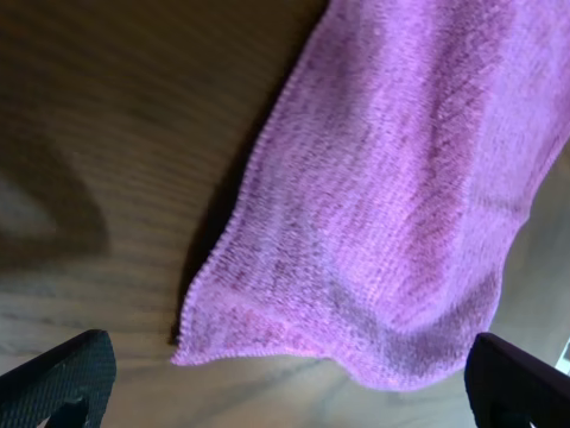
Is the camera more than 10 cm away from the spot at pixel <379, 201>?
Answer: Yes
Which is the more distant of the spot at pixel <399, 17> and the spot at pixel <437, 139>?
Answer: spot at pixel <437, 139>
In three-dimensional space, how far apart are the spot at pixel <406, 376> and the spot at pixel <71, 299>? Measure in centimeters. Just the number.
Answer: 19.2
